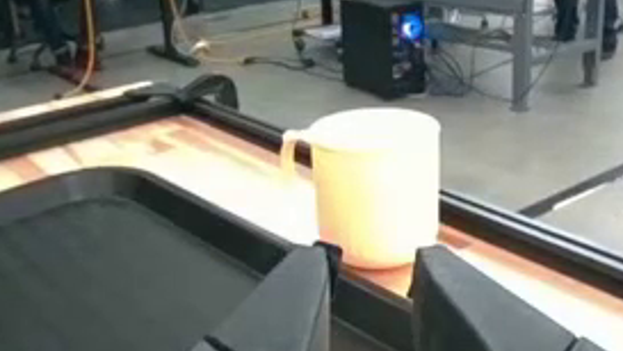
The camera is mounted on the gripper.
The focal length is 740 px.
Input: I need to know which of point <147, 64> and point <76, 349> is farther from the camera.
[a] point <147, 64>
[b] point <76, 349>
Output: [a]
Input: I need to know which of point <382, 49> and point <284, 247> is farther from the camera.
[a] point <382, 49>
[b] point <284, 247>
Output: [a]
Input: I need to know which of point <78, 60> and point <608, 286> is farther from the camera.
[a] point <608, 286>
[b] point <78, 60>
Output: [b]
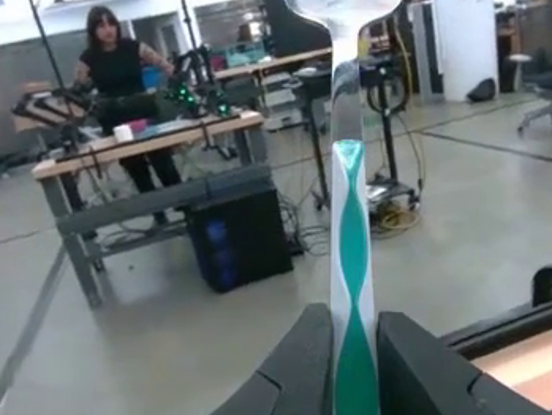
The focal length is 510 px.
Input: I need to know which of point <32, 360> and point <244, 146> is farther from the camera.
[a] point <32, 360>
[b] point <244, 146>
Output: [b]
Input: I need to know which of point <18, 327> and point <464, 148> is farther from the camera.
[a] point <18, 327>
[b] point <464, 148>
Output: [b]
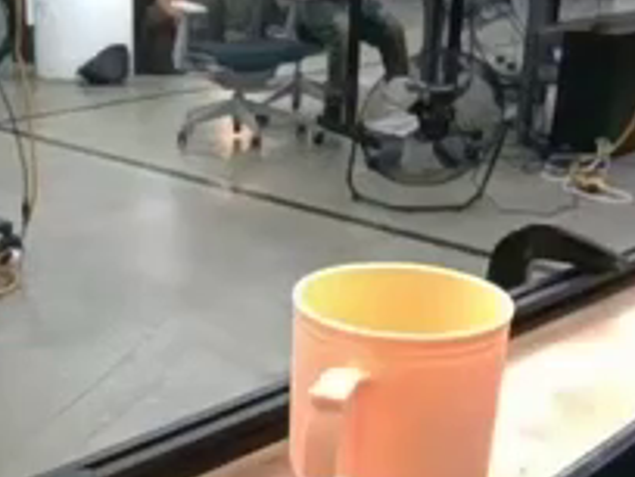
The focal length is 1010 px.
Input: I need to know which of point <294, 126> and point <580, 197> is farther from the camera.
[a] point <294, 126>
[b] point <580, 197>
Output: [a]
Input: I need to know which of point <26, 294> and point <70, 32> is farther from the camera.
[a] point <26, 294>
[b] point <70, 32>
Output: [b]
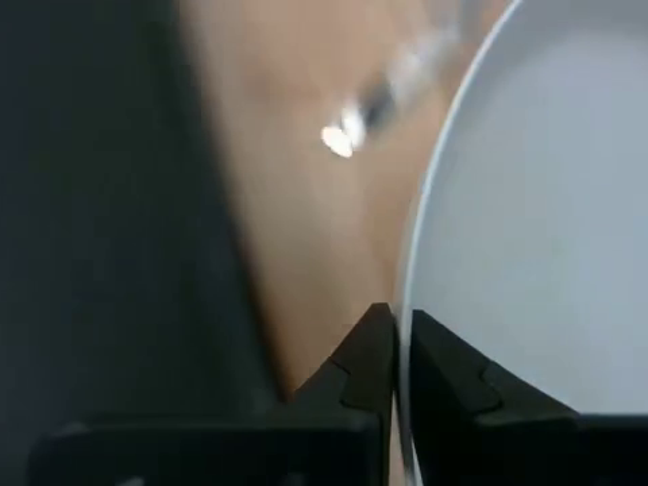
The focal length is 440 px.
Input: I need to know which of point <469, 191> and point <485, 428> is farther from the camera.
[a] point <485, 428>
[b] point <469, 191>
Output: [b]
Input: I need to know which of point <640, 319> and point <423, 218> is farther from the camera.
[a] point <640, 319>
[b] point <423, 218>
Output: [a]
